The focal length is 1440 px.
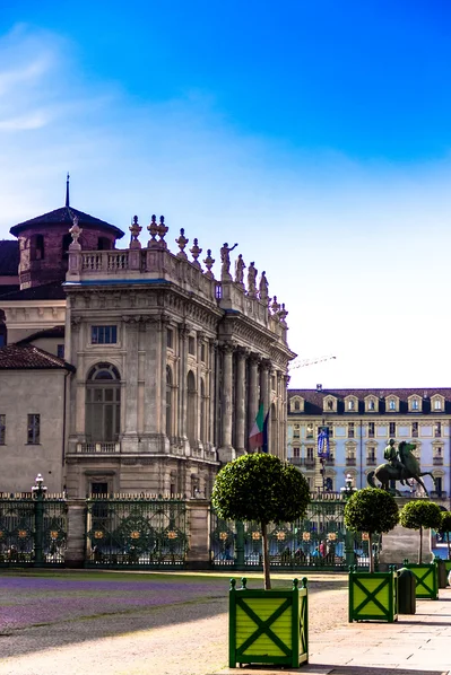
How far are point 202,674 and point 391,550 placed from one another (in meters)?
37.0

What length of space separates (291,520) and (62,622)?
242 inches

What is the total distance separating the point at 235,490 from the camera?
27.3m

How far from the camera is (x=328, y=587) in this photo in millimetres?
49907

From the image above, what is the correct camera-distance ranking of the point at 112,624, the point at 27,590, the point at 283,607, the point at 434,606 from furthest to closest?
the point at 27,590 > the point at 434,606 > the point at 112,624 > the point at 283,607

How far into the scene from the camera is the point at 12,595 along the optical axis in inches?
1635

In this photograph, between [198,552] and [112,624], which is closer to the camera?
[112,624]

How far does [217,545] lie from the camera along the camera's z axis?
62.7 m

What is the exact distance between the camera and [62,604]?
3759cm

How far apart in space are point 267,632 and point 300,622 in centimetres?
57

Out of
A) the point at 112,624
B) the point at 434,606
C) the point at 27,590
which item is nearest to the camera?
the point at 112,624

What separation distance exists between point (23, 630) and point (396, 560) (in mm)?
30088

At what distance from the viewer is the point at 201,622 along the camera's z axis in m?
32.4

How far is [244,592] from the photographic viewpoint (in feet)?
70.6

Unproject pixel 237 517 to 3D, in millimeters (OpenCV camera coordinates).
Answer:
(236, 3416, 27359)

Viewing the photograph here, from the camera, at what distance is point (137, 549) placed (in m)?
64.1

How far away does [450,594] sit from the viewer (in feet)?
147

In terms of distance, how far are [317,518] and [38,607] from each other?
29998 millimetres

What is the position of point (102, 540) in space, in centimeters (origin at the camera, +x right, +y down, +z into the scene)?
(-541, 891, 6340)

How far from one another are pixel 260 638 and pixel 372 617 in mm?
10467

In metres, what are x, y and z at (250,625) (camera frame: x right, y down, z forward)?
(0.37, 4.29, 21.47)

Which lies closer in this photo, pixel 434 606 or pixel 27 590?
pixel 434 606

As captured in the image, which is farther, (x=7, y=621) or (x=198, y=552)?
(x=198, y=552)
